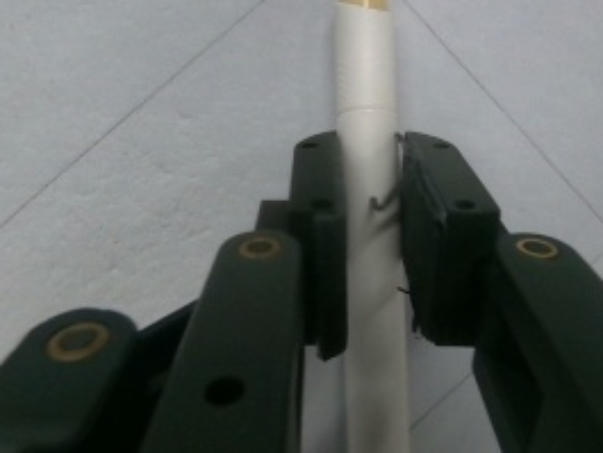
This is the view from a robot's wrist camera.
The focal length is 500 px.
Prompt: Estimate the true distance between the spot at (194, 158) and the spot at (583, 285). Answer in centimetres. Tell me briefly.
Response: Roughly 8.0 centimeters in a straight line.

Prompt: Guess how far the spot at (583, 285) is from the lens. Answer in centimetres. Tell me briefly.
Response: 6.7 centimeters.

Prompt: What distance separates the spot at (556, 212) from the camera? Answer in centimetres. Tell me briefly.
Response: 10.3 centimeters, roughly.

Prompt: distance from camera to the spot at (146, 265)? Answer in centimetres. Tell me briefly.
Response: Roughly 10.9 centimeters.

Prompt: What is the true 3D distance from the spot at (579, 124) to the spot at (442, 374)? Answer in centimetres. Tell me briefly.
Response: 6.2 centimeters

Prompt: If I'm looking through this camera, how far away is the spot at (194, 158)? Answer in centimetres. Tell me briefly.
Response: Roughly 11.0 centimeters.

